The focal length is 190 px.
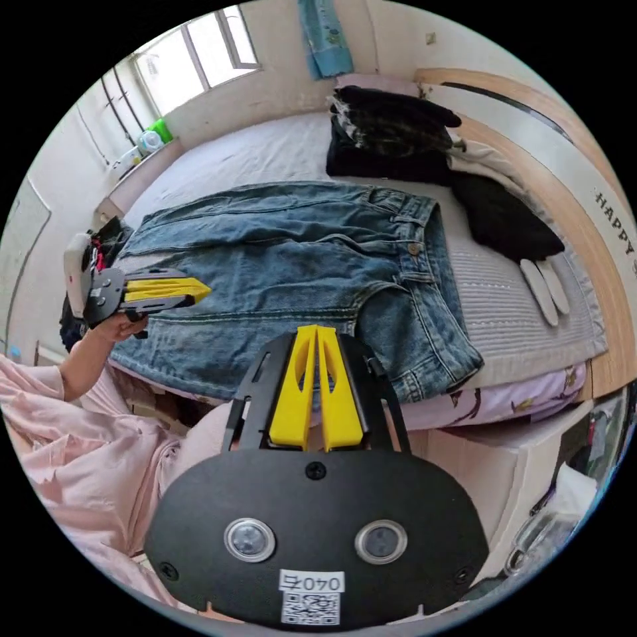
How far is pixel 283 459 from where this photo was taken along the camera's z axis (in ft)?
0.15

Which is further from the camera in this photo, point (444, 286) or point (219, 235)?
point (219, 235)

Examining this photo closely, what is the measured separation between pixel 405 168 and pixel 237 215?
0.47 metres

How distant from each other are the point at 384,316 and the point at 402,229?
0.597 ft

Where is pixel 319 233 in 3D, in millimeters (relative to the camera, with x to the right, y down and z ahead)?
(-2, -159, 304)

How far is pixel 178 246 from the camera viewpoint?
38.6cm

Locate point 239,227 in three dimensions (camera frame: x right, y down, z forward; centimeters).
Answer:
(-16.9, -20.3, 33.6)

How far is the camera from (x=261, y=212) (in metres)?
0.39

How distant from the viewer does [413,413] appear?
0.756 ft

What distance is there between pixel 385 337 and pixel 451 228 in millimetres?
310

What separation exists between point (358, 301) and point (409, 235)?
0.17 metres

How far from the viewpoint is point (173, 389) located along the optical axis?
27.6 centimetres

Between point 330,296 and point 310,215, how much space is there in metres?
0.20

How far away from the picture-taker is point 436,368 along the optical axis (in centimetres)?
21.7

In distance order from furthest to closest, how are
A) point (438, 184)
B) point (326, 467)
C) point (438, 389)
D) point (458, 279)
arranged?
1. point (438, 184)
2. point (458, 279)
3. point (438, 389)
4. point (326, 467)

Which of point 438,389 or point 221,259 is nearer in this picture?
point 438,389

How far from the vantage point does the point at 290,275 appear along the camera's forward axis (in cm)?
28.9

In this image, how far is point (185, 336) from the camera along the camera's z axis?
11.77 inches

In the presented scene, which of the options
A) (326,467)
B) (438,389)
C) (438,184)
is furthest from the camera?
(438,184)

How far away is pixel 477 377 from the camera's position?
21.7 centimetres

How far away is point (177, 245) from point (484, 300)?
733mm

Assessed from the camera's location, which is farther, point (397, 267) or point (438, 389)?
point (397, 267)

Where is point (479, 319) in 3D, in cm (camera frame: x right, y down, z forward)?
(26.1, -0.9, 24.1)
